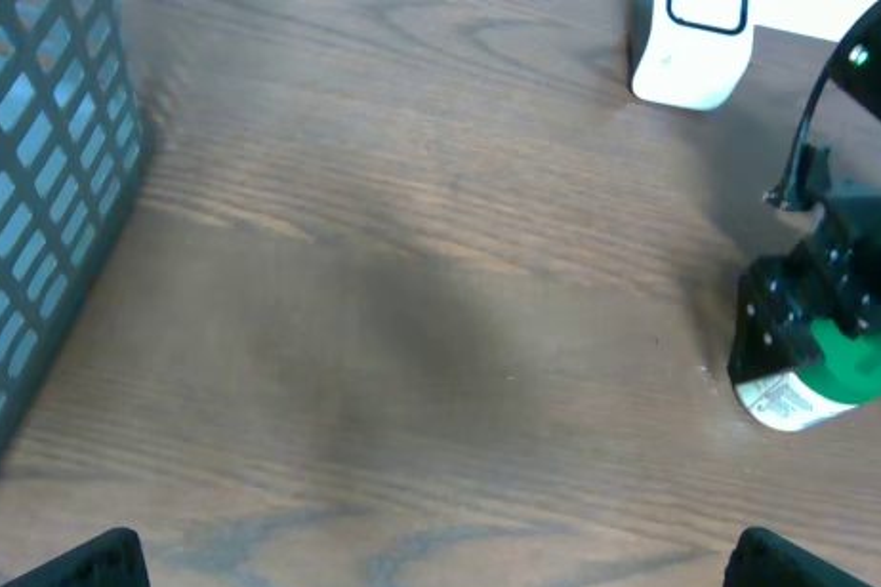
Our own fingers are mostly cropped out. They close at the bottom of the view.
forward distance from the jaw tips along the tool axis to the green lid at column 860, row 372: 24 centimeters
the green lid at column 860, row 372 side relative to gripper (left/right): Right
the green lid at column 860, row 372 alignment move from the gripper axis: 24 centimeters right, 10 centimeters down
